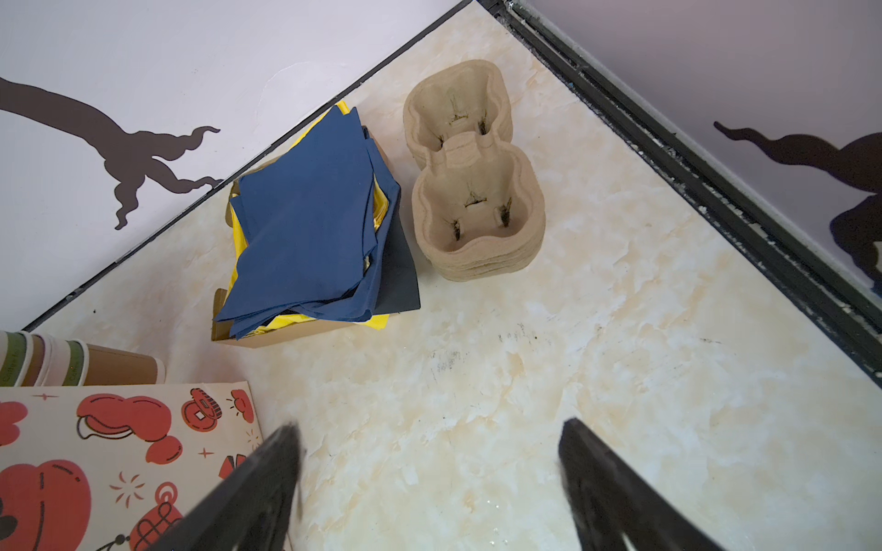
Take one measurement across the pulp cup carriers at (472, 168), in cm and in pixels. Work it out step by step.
True size ~ 9.9 cm
Endpoints: (416, 180), (528, 158)
Apparent size = sqrt((528 - 416)**2 + (180 - 158)**2) = 114 px
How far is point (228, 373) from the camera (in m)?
0.390
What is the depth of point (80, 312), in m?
0.535
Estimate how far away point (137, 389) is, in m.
0.265
